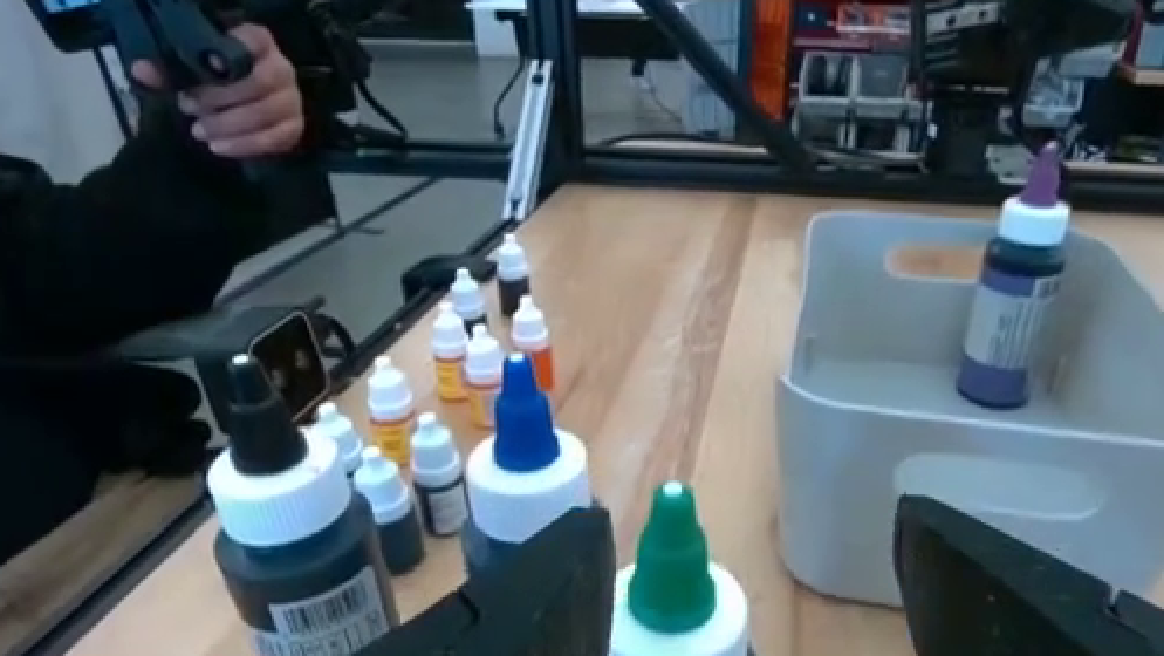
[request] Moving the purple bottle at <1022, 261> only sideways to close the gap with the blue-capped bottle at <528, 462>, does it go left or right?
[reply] left
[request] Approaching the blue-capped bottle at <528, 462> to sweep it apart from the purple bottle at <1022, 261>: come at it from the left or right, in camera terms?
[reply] right
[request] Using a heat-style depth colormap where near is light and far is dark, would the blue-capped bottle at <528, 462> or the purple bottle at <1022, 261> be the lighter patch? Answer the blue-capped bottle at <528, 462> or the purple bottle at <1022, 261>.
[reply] the blue-capped bottle
